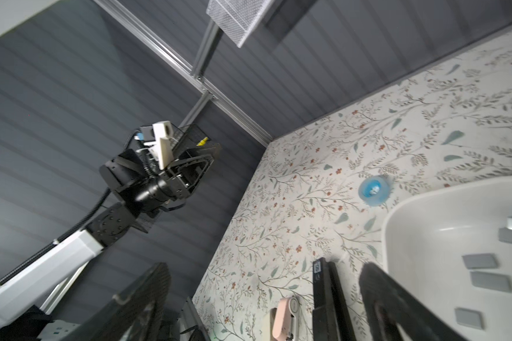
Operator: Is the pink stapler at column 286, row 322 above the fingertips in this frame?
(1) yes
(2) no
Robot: (2)
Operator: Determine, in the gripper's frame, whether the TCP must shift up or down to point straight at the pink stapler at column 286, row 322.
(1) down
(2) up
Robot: (1)
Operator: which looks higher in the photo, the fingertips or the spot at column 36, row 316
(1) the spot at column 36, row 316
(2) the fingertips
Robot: (2)
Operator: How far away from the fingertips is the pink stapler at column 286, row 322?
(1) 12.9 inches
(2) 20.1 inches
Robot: (1)
